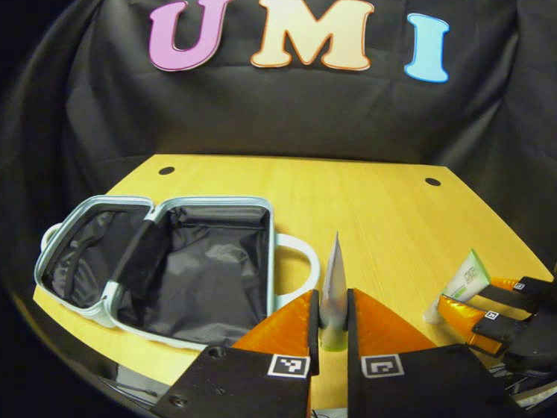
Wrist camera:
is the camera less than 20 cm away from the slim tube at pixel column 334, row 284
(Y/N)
Y.
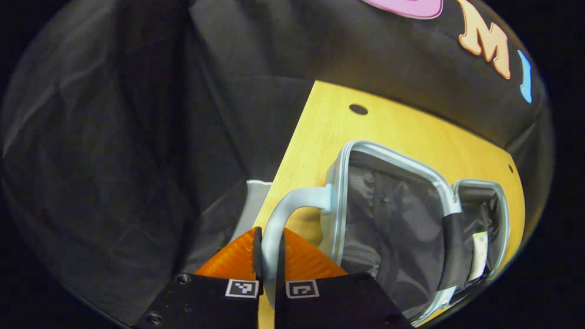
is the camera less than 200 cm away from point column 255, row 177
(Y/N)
Y.
